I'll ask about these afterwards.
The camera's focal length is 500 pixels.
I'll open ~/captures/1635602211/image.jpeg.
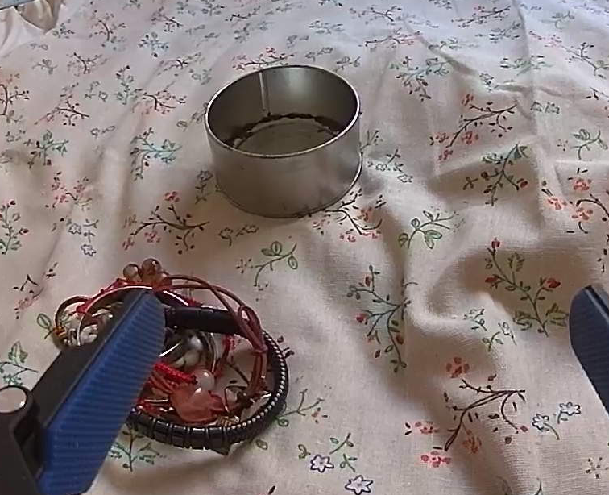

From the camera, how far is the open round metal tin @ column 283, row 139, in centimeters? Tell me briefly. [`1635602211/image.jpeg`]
34.7 cm, roughly.
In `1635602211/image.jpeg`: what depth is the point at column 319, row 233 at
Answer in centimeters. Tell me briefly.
Looks like 28.0 cm.
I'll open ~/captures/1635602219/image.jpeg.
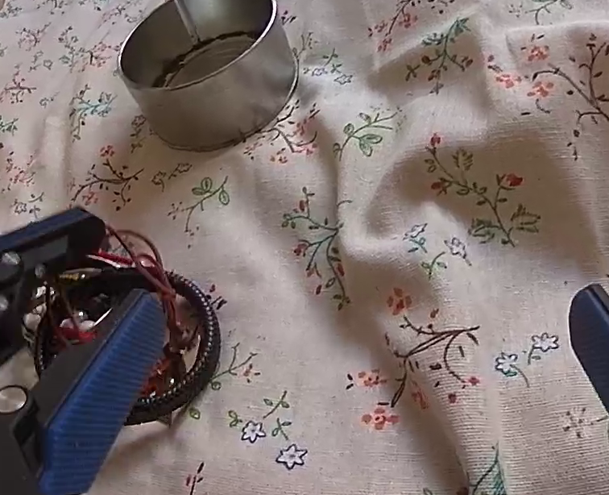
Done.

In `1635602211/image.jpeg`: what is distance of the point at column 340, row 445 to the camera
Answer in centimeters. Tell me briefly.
That's 19.3 cm.
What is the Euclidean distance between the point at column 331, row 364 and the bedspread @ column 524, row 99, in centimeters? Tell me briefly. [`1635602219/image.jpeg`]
About 12.3 cm apart.
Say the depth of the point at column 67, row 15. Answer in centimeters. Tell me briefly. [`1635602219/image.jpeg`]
43.0 cm.
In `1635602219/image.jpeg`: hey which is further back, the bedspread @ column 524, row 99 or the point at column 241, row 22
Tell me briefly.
The farther one is the point at column 241, row 22.
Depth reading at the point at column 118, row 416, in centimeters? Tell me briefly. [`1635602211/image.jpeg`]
Close to 9.4 cm.
